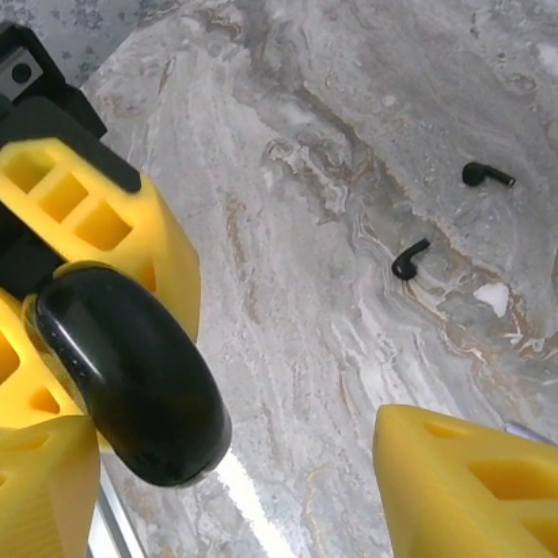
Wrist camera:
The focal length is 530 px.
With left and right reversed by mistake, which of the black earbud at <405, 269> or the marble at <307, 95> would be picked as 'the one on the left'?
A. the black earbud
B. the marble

A.

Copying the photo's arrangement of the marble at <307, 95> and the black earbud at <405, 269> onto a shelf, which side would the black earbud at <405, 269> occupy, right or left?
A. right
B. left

A.

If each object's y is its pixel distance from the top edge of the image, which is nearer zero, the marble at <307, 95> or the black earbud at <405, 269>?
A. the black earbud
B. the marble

B.

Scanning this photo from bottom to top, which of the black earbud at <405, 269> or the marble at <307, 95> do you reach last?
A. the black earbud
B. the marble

B.

